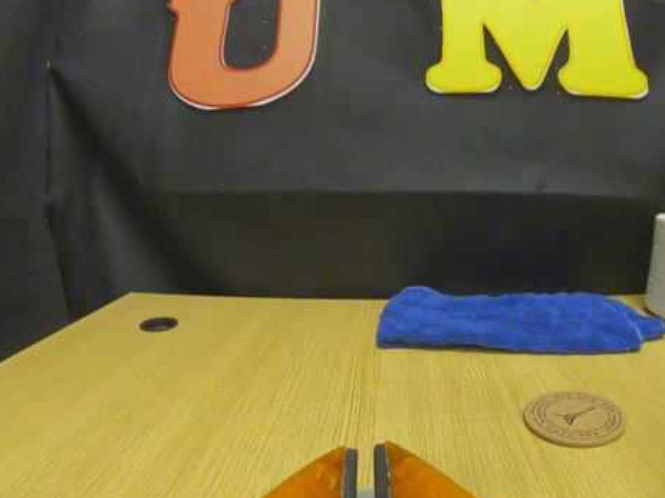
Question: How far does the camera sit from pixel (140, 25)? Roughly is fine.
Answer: 77 cm

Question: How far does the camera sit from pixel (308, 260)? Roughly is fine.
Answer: 75 cm

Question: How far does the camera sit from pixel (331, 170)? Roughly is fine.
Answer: 70 cm

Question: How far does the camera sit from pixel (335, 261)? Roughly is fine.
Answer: 73 cm

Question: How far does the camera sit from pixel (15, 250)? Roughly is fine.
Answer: 76 cm

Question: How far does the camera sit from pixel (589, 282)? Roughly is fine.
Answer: 64 cm

